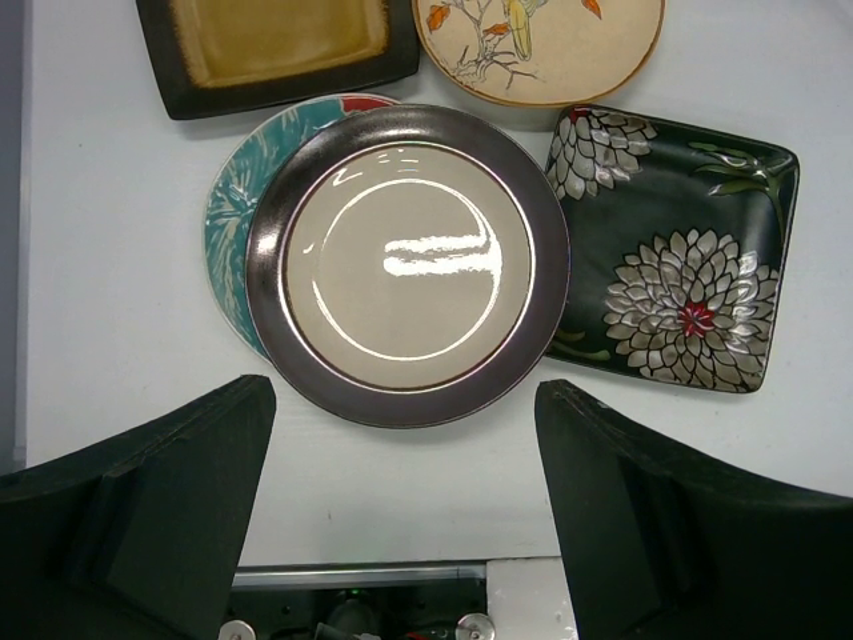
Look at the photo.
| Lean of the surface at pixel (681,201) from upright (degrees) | 84° |
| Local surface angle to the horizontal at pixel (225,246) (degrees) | 21° |
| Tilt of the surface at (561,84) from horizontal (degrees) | 17° |
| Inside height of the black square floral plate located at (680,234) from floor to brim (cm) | 2 centimeters |
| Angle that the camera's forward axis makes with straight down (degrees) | 3° |
